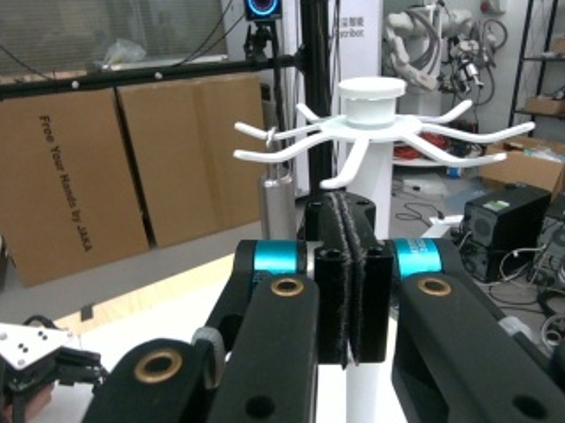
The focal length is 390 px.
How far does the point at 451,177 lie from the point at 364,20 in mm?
1361

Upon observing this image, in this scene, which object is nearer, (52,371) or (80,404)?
(52,371)

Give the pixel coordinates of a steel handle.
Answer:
(276, 201)

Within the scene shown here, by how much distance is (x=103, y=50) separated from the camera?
2471 mm

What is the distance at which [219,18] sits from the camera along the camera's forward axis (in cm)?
274.4

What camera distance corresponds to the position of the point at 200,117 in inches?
82.82

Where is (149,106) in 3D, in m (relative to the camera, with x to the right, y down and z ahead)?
(-0.675, -0.535, 1.971)

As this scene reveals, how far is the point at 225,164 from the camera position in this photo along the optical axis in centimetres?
226.3

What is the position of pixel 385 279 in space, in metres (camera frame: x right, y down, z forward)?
(0.021, 0.014, 0.077)

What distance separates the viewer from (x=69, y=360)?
480 millimetres

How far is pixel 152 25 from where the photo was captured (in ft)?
8.397

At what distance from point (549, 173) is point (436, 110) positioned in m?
1.044

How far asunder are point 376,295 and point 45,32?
9.330 feet

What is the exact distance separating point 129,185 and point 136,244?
1.125ft

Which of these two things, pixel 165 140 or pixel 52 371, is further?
pixel 165 140

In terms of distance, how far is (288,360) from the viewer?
5.1cm

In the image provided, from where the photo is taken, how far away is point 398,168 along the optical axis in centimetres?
317.2

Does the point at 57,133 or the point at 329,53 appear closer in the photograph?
the point at 329,53
